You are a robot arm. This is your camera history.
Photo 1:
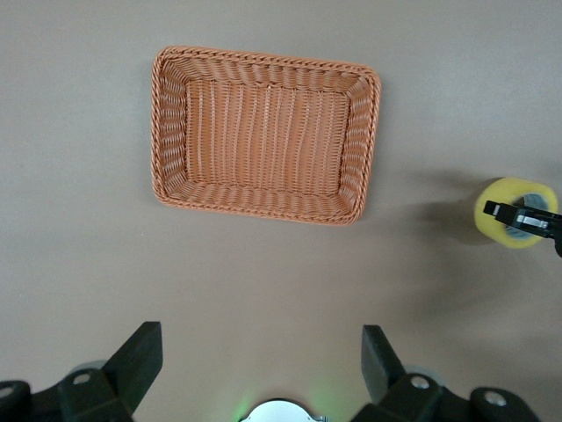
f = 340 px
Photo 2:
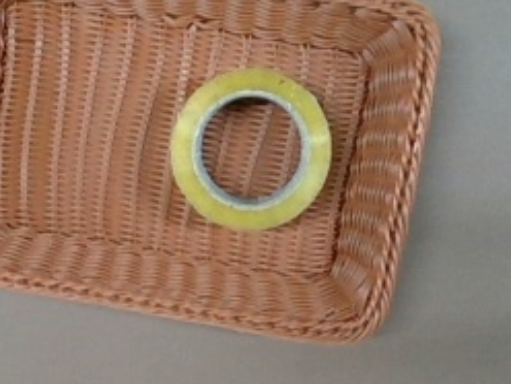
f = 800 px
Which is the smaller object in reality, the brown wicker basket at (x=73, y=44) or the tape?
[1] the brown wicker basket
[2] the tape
[2] the tape
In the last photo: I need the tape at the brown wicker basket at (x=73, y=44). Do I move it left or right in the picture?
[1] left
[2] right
[1] left
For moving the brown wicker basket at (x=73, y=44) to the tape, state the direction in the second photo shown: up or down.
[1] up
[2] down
[2] down
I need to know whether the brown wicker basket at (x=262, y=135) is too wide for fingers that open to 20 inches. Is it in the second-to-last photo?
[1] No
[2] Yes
[1] No
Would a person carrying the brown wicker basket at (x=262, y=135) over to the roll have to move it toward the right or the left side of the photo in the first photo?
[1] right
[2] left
[1] right
